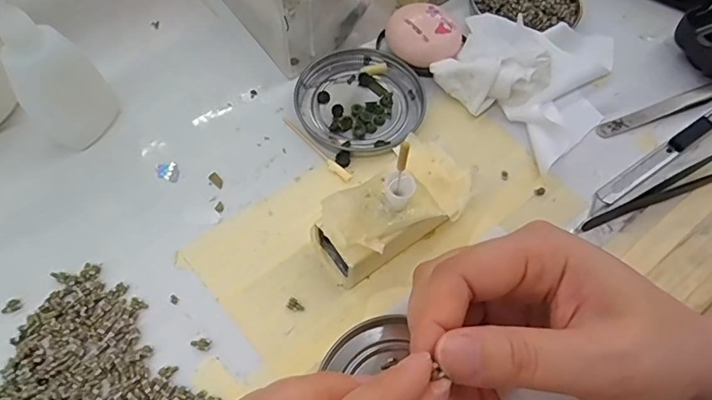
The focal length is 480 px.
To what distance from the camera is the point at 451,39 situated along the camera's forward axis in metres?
0.312

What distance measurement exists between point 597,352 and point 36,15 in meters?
0.374

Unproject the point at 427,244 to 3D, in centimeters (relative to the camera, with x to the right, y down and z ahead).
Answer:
(3.9, 2.4, 26.2)

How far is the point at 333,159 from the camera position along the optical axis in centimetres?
28.6

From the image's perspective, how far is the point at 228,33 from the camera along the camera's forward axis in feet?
1.087

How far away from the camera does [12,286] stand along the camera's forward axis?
0.244 meters

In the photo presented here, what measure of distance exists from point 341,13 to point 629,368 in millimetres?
251

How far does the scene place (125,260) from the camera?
0.254 meters

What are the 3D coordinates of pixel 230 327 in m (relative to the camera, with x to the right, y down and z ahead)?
(-0.062, 0.063, 0.240)

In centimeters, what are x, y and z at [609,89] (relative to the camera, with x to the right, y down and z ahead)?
(16.8, -7.3, 32.1)

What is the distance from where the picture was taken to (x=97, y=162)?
0.280 metres

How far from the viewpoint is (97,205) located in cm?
26.9

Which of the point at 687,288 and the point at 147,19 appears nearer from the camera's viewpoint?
the point at 687,288

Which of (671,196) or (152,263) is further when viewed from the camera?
(671,196)

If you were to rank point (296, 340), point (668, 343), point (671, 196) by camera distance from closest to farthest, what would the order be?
point (668, 343), point (296, 340), point (671, 196)

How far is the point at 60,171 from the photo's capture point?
27.5cm

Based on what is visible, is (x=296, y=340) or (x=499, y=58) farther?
(x=499, y=58)

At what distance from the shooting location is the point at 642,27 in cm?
35.4

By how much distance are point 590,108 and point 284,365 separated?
246 millimetres

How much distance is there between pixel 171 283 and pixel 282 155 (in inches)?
3.73

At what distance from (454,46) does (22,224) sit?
0.895ft

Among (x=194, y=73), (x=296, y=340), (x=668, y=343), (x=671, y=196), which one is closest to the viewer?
(x=668, y=343)

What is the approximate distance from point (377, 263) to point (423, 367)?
4.25 inches
